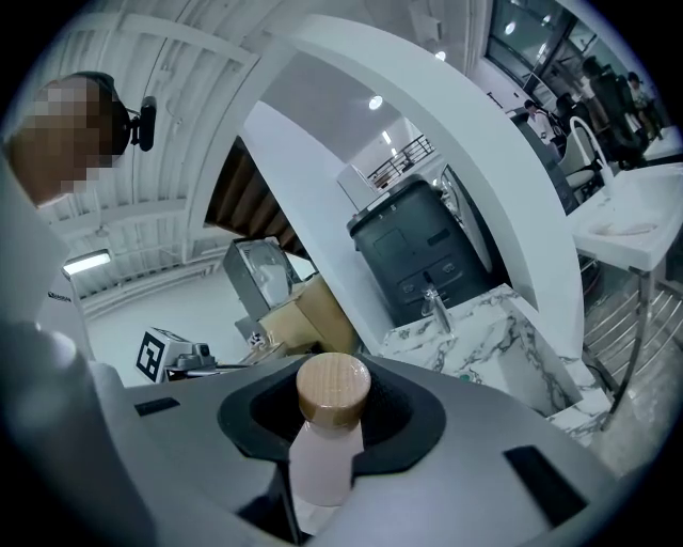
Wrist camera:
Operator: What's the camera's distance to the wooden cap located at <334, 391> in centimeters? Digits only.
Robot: 7
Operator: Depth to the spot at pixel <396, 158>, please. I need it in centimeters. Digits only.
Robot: 506
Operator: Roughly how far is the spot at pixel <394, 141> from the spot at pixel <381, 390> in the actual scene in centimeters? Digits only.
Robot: 692
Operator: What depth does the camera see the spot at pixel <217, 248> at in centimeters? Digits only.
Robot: 238
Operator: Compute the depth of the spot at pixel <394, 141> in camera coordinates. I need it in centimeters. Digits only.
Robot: 469
